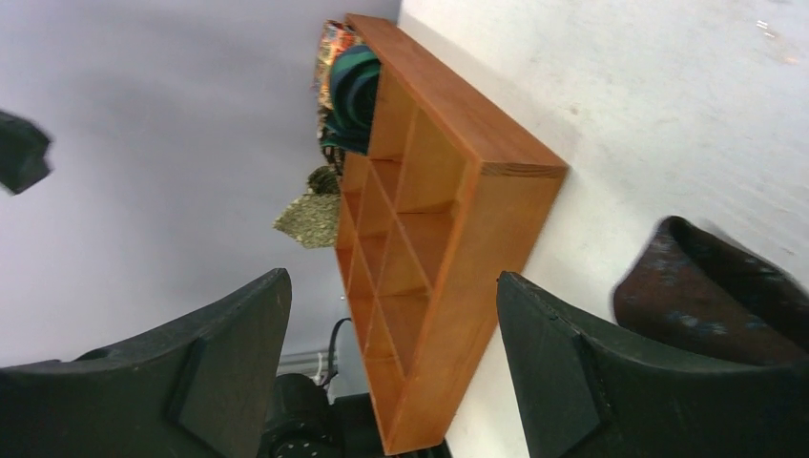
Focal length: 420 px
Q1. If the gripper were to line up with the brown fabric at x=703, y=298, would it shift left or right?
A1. I'm going with right.

